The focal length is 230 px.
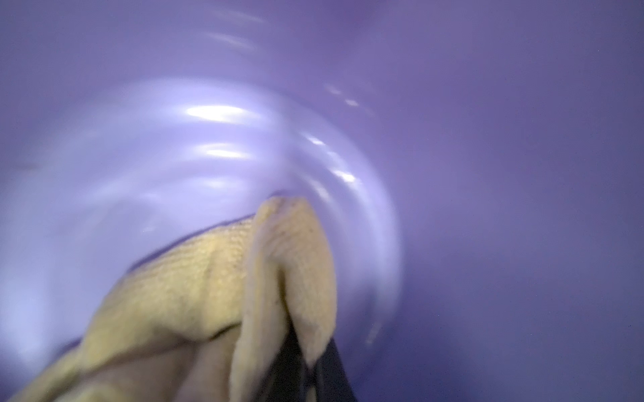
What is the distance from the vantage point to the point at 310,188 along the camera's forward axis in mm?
107

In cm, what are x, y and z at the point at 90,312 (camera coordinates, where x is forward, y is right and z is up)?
(8.2, -8.2, -4.0)

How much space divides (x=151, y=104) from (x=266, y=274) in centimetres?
7.5

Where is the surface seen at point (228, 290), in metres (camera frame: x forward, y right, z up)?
(0.087, -0.032, -0.034)

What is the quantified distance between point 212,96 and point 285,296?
78mm

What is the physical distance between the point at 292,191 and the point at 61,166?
85 millimetres

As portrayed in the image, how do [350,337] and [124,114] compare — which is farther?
[350,337]

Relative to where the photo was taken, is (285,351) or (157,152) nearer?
(285,351)

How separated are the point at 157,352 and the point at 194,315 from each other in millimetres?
17

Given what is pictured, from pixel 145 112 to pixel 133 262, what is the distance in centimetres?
5.5

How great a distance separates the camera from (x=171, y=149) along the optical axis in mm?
91

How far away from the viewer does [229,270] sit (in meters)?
0.087

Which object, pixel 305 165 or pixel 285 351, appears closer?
pixel 285 351

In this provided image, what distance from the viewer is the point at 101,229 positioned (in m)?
0.086

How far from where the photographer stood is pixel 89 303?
0.271 ft

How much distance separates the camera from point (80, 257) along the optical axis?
0.272ft

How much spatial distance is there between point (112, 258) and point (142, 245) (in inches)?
0.42

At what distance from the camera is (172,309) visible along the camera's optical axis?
8.4 centimetres

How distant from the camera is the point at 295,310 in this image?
0.075 meters

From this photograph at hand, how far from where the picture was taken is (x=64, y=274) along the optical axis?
8.1 centimetres

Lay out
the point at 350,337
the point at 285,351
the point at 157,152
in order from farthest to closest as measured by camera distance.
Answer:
1. the point at 350,337
2. the point at 157,152
3. the point at 285,351

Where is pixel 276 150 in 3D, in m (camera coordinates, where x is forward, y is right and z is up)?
(0.101, -0.016, 0.019)

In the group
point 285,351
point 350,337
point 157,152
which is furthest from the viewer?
point 350,337
